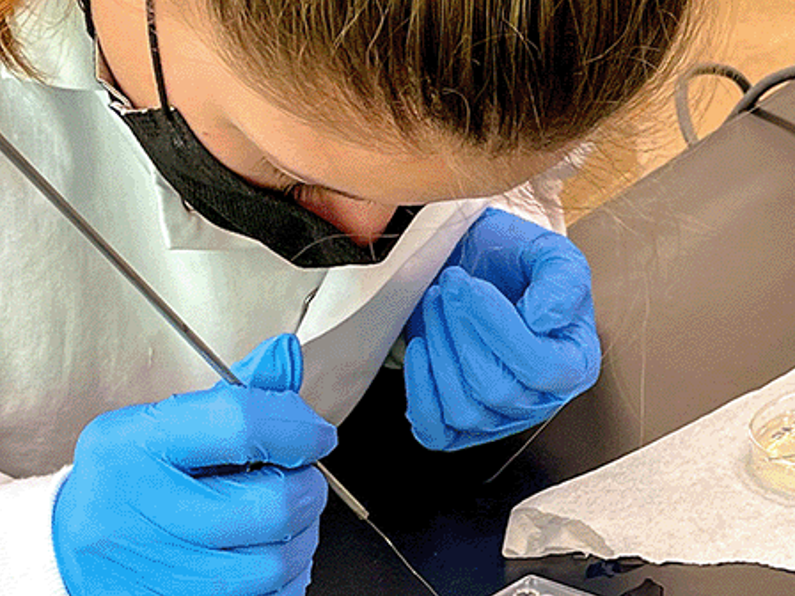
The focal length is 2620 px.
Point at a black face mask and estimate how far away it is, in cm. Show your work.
Position in the image: (226, 183)
Edge pixels: (77, 0), (366, 265)
Size in the image = √((366 - 77)² + (265 - 0)²) = 392 px
Actual size ≈ 15.0 cm
Distance = focal length × actual size / size in the image = 2620 × 15.0 / 392 = 100.3 cm
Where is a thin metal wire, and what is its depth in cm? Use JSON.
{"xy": [183, 330], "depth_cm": 91.1}
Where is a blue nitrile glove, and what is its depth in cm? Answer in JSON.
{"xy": [194, 517], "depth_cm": 88.2}
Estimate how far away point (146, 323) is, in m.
1.10
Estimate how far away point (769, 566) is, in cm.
97.6
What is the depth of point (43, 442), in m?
1.09
